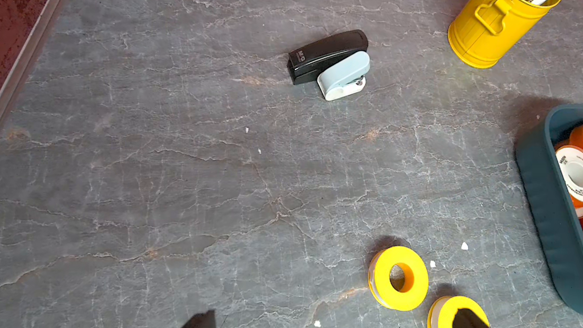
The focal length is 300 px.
Scanning this image left to right, as in English, would you reach the teal storage box @ [574, 270] before or after the centre?
=> After.
Suppose the teal storage box @ [574, 270] gets bumped rightward in the photo. Does that move it toward the centre?
=> No.
